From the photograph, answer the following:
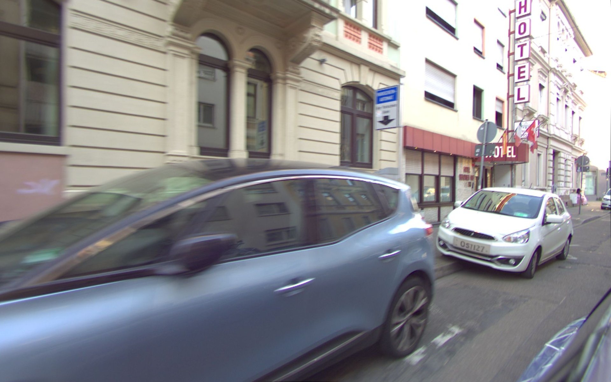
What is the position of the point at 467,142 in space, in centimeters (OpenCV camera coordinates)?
(619, -161, 1180)

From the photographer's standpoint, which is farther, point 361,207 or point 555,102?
point 555,102

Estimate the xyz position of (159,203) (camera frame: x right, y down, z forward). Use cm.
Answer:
(-67, 7, 149)

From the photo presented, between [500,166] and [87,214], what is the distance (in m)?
18.9

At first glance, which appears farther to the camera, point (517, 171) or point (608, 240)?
point (517, 171)

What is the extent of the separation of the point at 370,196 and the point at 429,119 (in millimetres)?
8868

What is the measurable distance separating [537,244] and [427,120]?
603 centimetres

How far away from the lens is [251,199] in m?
1.86

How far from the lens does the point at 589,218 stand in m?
15.0

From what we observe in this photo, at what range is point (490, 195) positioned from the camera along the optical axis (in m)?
7.37

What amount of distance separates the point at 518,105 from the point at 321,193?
60.8ft

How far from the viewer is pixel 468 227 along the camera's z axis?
571 cm

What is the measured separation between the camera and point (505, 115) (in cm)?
1551

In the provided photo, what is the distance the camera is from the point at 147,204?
4.91 ft

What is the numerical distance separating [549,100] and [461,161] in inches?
520

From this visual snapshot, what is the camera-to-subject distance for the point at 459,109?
12.0 metres

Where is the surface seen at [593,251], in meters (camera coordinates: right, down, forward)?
(7.00, 1.47, 7.56)

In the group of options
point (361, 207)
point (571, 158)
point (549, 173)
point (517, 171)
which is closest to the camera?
point (361, 207)

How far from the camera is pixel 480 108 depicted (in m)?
13.9

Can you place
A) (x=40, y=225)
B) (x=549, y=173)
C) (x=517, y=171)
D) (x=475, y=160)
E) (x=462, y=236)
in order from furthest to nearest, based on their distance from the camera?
(x=549, y=173)
(x=517, y=171)
(x=475, y=160)
(x=462, y=236)
(x=40, y=225)

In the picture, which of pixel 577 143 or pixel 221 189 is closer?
pixel 221 189

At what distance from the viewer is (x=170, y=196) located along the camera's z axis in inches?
61.4

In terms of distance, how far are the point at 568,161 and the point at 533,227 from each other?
2453 cm
